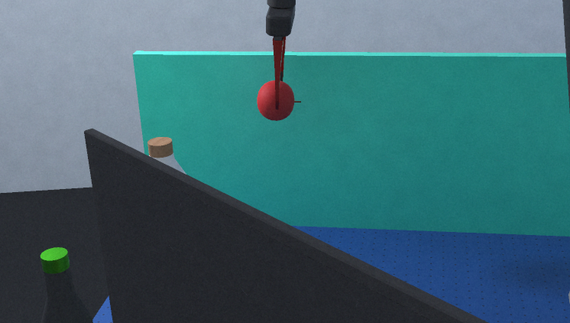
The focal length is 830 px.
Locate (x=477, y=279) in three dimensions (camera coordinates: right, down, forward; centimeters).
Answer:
(29.8, 18.3, 128.5)

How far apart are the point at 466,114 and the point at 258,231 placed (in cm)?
90.1

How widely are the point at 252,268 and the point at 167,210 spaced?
0.094 meters

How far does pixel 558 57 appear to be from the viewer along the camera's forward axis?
1.280 meters

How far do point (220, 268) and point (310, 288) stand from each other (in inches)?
3.63

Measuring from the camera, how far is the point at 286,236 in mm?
483

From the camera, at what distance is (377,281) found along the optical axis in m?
0.432

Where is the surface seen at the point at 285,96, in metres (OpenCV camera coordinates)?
(0.001, -0.097, 1.254)

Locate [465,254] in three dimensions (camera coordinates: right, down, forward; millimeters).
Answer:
(296, 152, 1357)

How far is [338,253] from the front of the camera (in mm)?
456

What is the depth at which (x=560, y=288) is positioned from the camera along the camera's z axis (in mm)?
1250

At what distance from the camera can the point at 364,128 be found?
1382 mm

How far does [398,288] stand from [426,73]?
0.943 meters

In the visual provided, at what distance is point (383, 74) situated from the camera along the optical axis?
4.395 feet

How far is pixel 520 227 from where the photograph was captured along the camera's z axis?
1405 millimetres

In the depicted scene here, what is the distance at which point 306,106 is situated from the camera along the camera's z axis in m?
1.384
